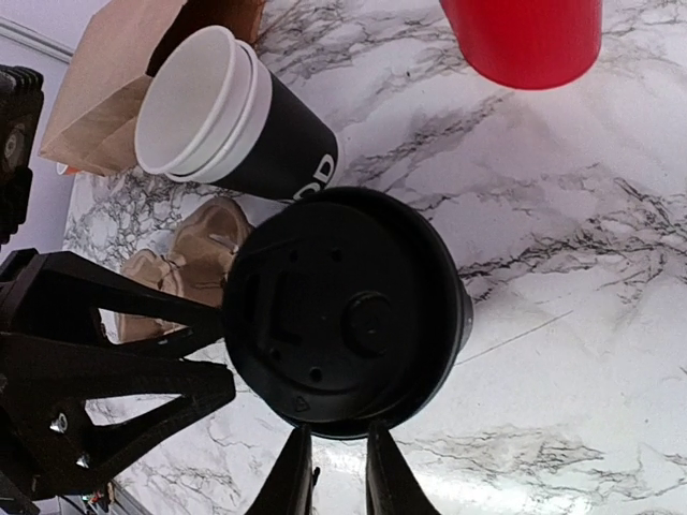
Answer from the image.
quick one: does the brown paper bag at (x=130, y=38) move right or left to get to the black lid at (x=347, y=308)? Answer: right
Picture-wise, does getting the black lid at (x=347, y=308) to the brown paper bag at (x=130, y=38) require moving it down or up? Answer: up
quick depth q: does the brown paper bag at (x=130, y=38) need to go farther from the cam or closer to the cam to get to the black lid at (x=347, y=308)? Answer: closer
